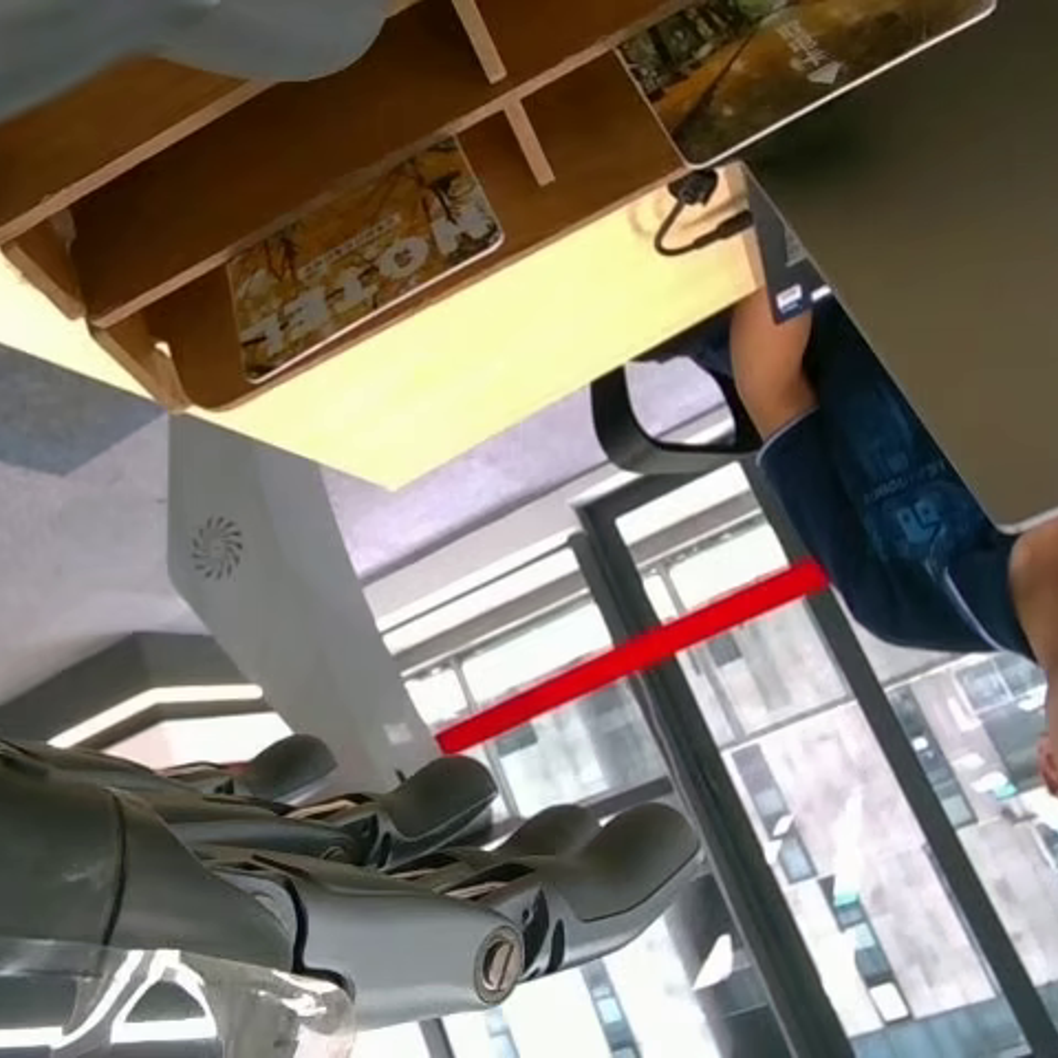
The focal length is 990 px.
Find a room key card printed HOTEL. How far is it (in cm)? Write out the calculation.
Position in the image: (402, 230)
Edge pixels: (237, 325), (480, 186)
Size in pixels = √((480 − 237)² + (325 − 186)²) = 280 px
Physical size ≈ 5.5 cm
Distance from the camera = focal length × physical size ÷ size in pixels = 990 × 5.5 ÷ 280 = 19.4 cm
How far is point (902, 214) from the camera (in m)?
0.41
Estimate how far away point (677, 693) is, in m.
3.58
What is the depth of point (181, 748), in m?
3.48
